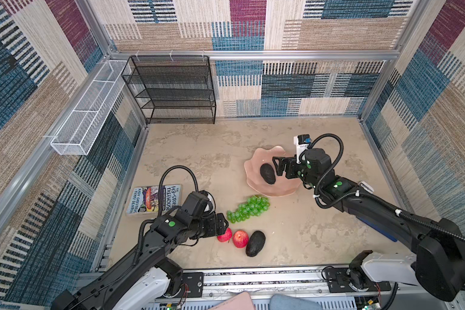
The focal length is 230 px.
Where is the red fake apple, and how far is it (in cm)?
(240, 238), 79.5 cm
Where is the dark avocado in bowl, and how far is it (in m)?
(267, 171), 0.948 m
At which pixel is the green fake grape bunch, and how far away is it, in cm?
(254, 206), 86.3 cm
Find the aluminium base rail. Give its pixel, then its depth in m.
(339, 284), 0.744 m
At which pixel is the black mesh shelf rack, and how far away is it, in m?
(166, 91), 1.138 m
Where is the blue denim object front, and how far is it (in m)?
(279, 302), 0.694 m
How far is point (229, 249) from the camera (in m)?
0.82
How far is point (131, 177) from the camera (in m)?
1.04
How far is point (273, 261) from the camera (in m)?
0.80
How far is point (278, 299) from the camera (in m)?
0.70
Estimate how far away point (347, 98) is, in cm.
119.3
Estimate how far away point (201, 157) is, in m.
1.08
